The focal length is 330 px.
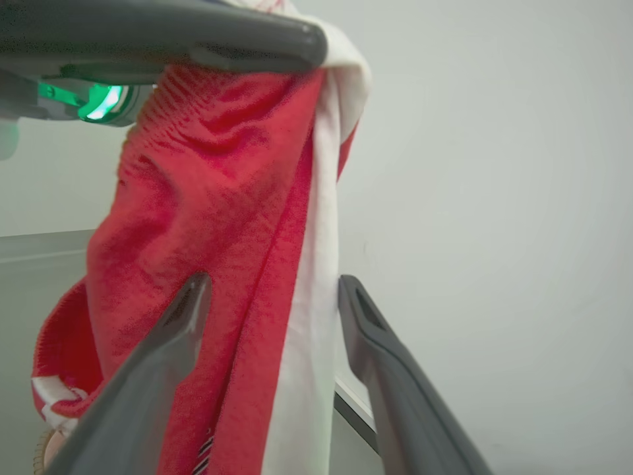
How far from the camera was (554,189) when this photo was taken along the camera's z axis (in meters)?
0.485

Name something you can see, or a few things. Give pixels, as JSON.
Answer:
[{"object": "hanging garment", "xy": [213, 197]}]

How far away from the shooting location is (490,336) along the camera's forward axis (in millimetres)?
542

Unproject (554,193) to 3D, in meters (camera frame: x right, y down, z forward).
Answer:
(0.333, -0.061, 0.486)

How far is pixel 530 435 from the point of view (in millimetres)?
506

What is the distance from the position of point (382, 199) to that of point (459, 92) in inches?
8.41

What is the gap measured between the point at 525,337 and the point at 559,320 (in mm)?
52

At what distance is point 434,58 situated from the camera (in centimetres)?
56.0

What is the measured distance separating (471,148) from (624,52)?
202 millimetres

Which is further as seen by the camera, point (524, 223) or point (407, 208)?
point (407, 208)

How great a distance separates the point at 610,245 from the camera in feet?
1.468

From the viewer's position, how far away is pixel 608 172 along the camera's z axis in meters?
0.448

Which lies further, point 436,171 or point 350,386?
point 350,386

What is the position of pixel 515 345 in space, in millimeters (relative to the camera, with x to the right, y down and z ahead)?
(311, 170, 520)

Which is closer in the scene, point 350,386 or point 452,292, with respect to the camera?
point 452,292

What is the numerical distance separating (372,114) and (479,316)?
420 millimetres

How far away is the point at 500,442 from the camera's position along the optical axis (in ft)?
1.749

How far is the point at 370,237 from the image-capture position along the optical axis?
680 mm
